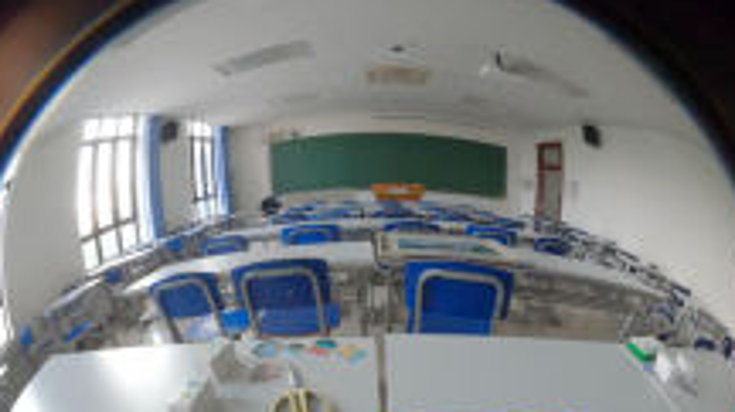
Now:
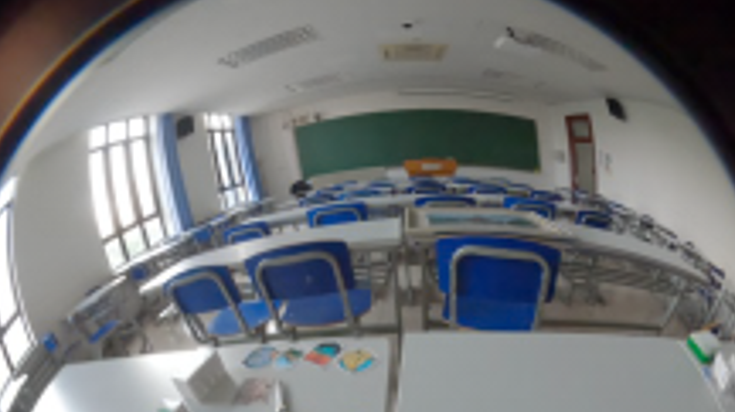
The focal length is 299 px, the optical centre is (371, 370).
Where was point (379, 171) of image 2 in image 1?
[348, 193]
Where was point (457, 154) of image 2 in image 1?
[425, 180]
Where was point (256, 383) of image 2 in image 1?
[268, 367]
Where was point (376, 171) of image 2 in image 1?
[344, 193]
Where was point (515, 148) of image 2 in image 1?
[482, 175]
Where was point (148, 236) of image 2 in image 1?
[122, 240]
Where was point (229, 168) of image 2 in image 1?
[204, 179]
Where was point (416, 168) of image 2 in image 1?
[384, 192]
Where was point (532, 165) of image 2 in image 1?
[498, 192]
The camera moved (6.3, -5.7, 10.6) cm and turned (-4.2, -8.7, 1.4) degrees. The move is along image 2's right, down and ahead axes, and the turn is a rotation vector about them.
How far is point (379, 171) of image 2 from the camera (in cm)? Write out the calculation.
In image 1: (348, 193)
Lens distortion: too large to triangulate
Estimated depth ≈ 544.8 cm
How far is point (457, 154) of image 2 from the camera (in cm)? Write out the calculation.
In image 1: (425, 180)
Lens distortion: too large to triangulate
Estimated depth ≈ 505.2 cm
